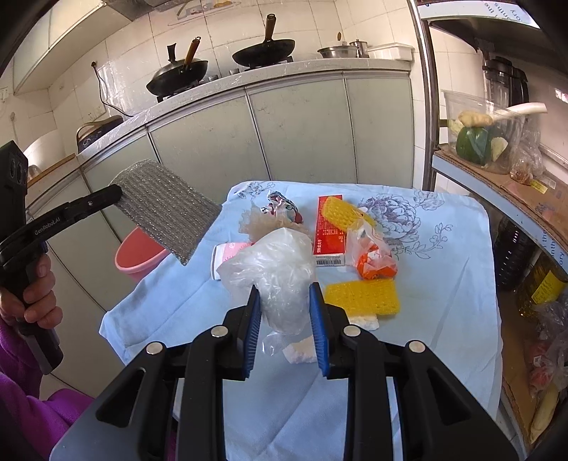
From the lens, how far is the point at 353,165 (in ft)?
3.066

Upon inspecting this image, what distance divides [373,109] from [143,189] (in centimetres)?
94.6

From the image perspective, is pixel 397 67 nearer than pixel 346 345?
No

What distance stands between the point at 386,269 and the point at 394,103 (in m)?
0.944

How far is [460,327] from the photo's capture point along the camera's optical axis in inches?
6.33

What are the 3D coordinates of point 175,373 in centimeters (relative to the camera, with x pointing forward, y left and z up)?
(6.4, 4.2, -5.4)

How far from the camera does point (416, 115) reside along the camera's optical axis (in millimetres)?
819

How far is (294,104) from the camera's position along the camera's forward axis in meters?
0.726

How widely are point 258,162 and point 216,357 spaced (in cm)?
83.5

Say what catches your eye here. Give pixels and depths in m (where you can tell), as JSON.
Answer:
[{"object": "pink bin", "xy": [138, 256], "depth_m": 0.479}, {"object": "silver sheet", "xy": [167, 216], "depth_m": 0.216}, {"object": "kitchen cabinets", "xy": [295, 131], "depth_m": 0.790}, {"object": "cloth-covered worktop", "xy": [443, 283], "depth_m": 0.210}, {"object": "clear plastic bag", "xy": [273, 269]}]

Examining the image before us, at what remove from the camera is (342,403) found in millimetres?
145

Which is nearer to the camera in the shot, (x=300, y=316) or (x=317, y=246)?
(x=300, y=316)

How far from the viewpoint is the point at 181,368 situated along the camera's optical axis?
64 millimetres

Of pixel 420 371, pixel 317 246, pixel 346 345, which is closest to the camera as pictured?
pixel 420 371

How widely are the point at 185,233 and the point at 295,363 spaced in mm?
180

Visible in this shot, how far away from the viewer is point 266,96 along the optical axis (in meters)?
0.689

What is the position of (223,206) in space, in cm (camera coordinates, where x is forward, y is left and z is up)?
(46.2, 13.4, 6.0)

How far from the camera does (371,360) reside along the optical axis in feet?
0.202
